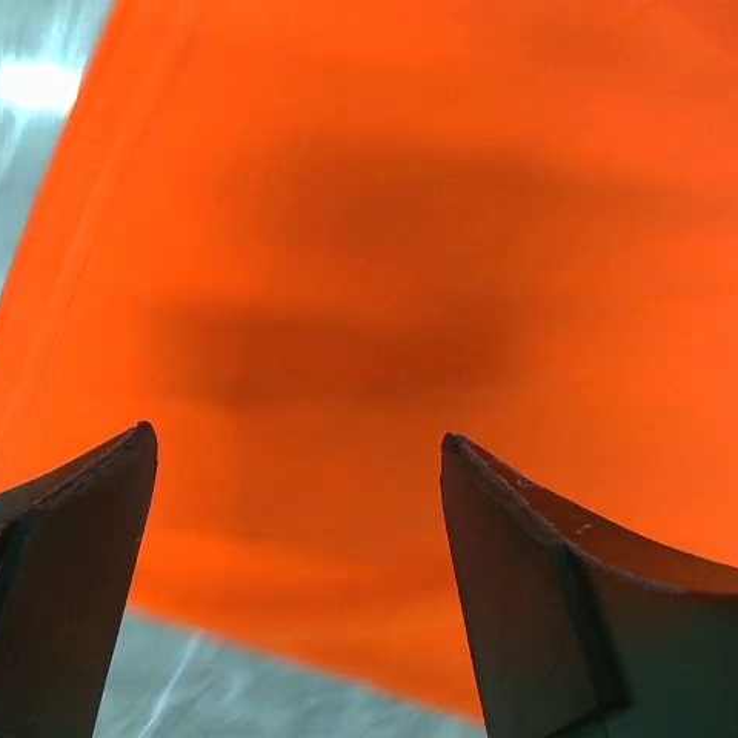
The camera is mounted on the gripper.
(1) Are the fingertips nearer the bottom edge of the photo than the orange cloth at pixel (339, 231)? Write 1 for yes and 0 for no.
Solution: 1.
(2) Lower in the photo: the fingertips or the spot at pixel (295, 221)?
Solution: The fingertips.
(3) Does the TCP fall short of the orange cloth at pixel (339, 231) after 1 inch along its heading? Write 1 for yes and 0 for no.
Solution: 1
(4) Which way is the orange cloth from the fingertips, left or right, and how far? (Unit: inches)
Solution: 0.4 inches to the right.
